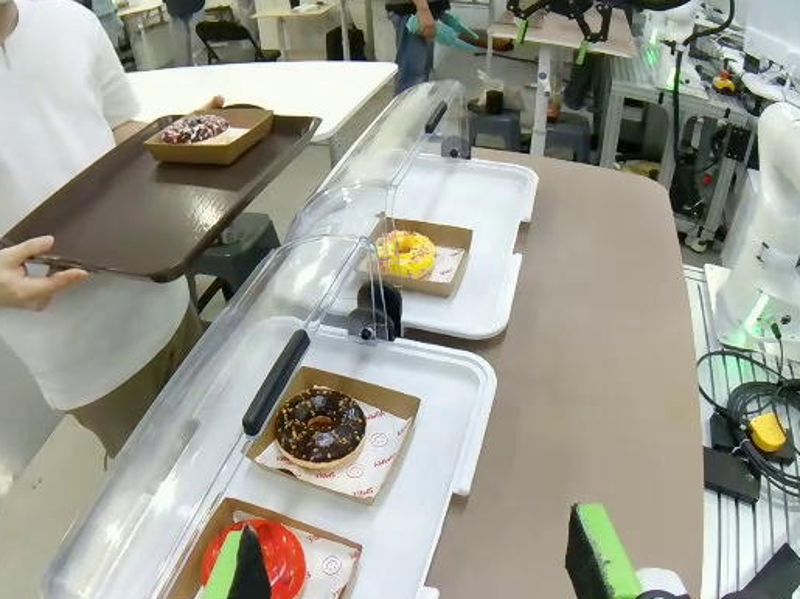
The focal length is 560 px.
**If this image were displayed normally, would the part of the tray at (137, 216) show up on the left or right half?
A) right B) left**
B

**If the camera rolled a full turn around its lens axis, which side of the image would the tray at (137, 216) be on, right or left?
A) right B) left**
B

